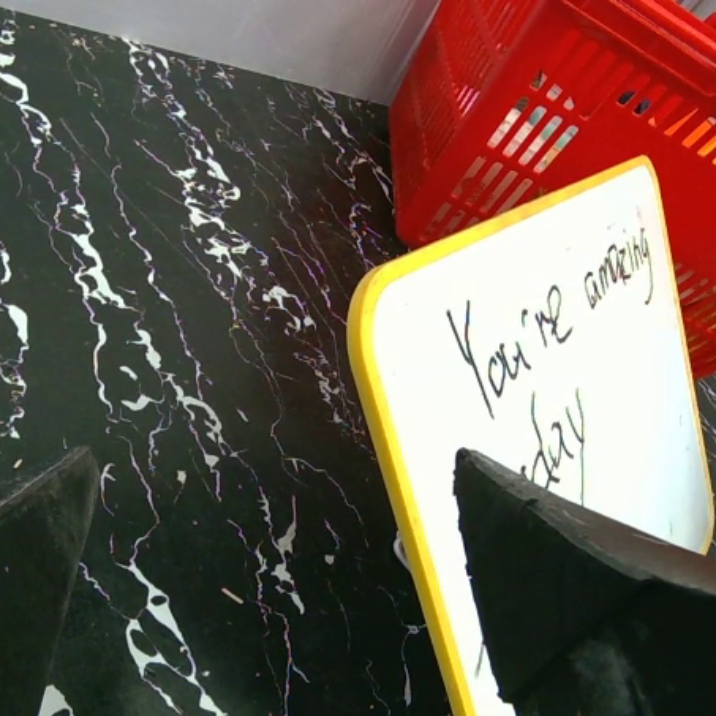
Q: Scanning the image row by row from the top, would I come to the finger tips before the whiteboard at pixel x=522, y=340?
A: no
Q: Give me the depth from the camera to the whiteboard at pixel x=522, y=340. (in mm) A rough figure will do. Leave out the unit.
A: 258
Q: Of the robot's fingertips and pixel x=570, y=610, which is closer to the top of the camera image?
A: the robot's fingertips
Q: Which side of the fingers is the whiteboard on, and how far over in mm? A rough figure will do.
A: 104 to the right
